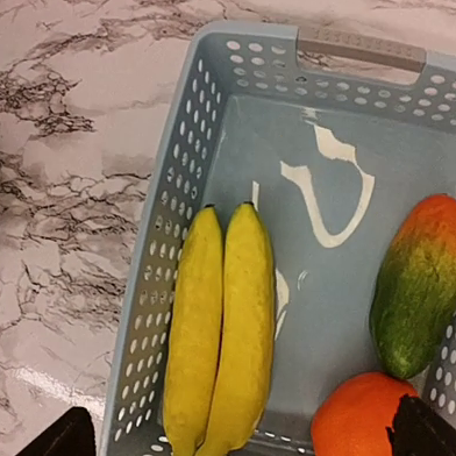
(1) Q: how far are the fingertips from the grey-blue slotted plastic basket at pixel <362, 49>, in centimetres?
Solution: ~21.2 cm
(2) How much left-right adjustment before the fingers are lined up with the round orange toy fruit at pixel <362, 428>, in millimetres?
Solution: 71 mm to the right
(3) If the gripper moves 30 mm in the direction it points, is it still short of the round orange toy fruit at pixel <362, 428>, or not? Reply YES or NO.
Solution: YES
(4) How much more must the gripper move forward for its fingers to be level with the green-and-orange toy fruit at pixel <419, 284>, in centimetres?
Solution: ~11.9 cm
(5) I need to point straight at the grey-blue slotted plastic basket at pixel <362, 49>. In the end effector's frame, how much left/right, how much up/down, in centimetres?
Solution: 7.5 cm to the right; 8.8 cm up
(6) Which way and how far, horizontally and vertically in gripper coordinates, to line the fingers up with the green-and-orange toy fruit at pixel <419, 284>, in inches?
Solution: 4.2 in to the right; 1.5 in down
